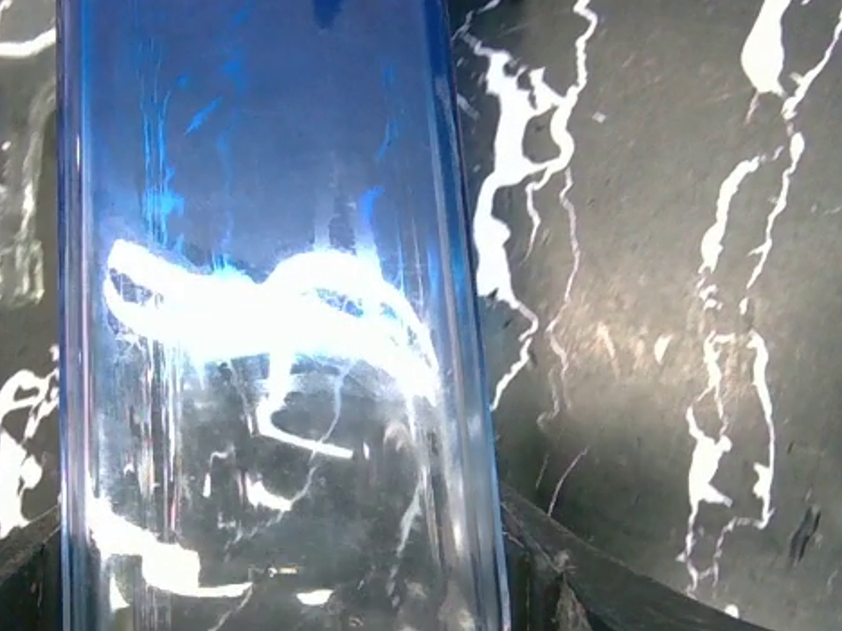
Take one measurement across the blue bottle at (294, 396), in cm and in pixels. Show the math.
Real span ≈ 5.7 cm
Edge pixels: (64, 399), (486, 395)
Apparent span = √((486 - 64)² + (399 - 395)²) = 422 px
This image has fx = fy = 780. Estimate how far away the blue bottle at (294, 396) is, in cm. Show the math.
Depth = focal length · real span / apparent span = 780 · 5.7 / 422 = 10.5 cm
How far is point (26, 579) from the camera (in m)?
0.095
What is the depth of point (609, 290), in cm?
18.9
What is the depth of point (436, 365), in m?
0.106
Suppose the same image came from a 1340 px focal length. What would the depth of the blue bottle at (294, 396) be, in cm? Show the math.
Depth = focal length · real span / apparent span = 1340 · 5.7 / 422 = 18.1 cm
